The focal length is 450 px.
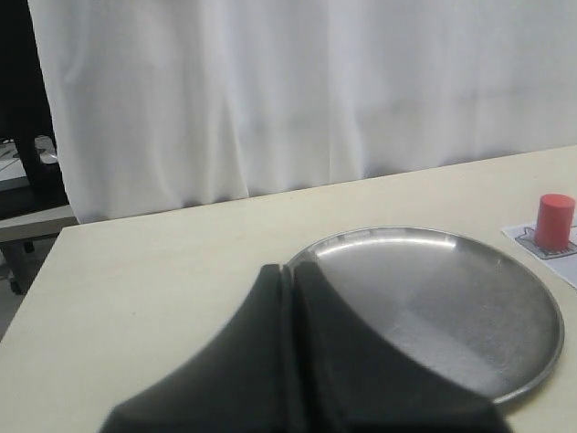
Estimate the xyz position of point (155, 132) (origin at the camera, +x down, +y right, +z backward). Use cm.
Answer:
(-11.9, -18.6, -62.8)

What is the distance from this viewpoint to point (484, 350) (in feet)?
1.228

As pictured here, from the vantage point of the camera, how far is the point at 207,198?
694 millimetres

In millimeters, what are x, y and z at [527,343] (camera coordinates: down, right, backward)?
(104, 196, -378)

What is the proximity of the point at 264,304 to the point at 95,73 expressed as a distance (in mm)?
579

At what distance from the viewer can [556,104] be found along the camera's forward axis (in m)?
0.747

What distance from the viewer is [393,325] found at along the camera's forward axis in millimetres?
407

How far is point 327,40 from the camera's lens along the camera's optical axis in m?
0.613

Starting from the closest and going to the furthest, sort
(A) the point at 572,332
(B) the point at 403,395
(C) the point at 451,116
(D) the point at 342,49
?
(B) the point at 403,395 < (A) the point at 572,332 < (D) the point at 342,49 < (C) the point at 451,116

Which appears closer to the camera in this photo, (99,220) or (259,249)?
(259,249)

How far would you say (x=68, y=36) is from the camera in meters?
0.553

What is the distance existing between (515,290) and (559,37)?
0.474 meters

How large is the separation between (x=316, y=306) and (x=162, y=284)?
44.8cm

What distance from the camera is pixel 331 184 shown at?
72.8 centimetres

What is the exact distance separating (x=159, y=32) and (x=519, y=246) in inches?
19.98

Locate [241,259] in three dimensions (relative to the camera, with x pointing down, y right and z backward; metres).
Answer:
(0.052, -0.056, -0.542)

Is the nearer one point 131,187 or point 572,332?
point 572,332

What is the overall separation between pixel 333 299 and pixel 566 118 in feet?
2.730

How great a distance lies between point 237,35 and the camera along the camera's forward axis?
1.930 feet

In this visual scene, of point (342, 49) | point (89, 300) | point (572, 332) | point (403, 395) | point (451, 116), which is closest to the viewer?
point (403, 395)

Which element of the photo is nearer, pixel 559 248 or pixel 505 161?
pixel 559 248

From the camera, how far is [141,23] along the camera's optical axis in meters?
0.556

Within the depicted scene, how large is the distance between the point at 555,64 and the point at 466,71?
15.4 centimetres
